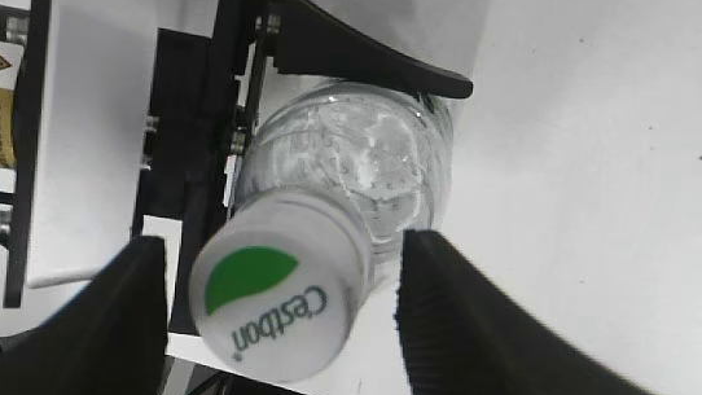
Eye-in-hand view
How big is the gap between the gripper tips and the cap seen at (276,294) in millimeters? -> 5 millimeters
